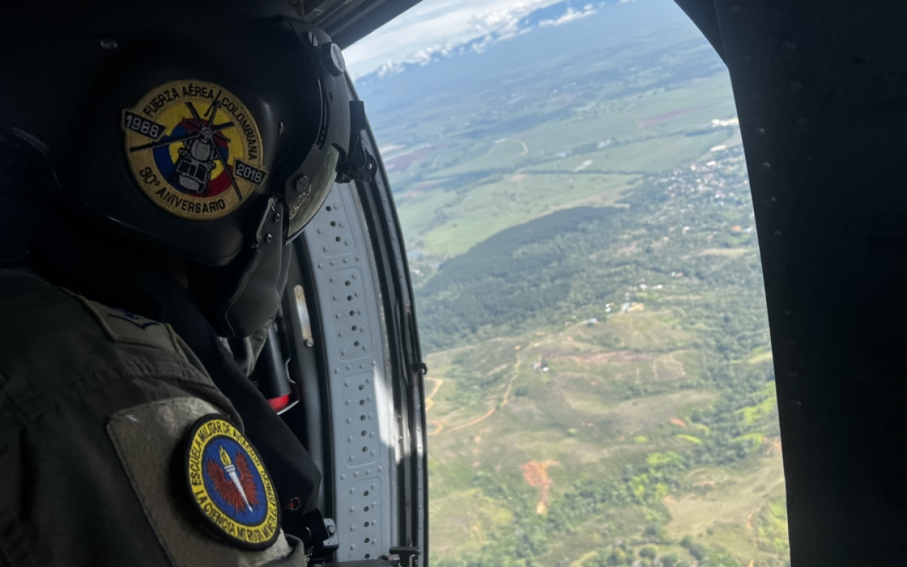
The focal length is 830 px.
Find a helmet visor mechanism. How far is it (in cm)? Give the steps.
Position in the image: (327, 135)
Edges: (297, 236), (329, 38)
Size in the image = √((329 − 297)² + (236 − 38)²) = 201 px
Actual size ≈ 16.9 cm
Distance from the camera = focal length × actual size / size in the image = 830 × 16.9 / 201 = 69.8 cm
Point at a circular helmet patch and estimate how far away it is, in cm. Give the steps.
Position in the image: (193, 148)
Edges: (139, 100), (246, 197)
Size in the image = √((246 − 139)² + (197 − 100)²) = 144 px
Actual size ≈ 10.2 cm
Distance from the camera = focal length × actual size / size in the image = 830 × 10.2 / 144 = 58.8 cm
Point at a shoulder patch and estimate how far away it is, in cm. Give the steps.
Position in the image: (230, 485)
Edges: (200, 419), (262, 548)
Size in the image = √((262 − 200)² + (548 − 419)²) = 143 px
Actual size ≈ 8.3 cm
Distance from the camera = focal length × actual size / size in the image = 830 × 8.3 / 143 = 48.2 cm
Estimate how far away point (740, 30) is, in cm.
52.3
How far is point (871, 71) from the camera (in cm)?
48.6
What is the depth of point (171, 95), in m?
0.579
